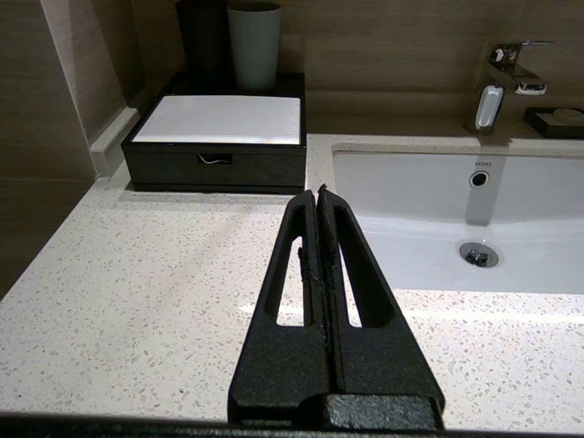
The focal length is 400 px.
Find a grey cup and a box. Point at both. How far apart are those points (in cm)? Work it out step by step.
Grey cup: pixel (253, 46), depth ≈ 54.7 cm
Box: pixel (216, 165), depth ≈ 46.6 cm
Difference across the image ≈ 18.0 cm
Depth difference = 54.7 - 46.6 = 8.1 cm
Distance = √(difference across the image² + depth difference²) = √(18.0² + 8.1²) = 19.7 cm
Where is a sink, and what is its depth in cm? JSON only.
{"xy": [502, 231], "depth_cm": 65.9}
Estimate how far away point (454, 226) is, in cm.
66.8
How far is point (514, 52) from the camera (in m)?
0.563
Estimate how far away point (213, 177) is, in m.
0.478
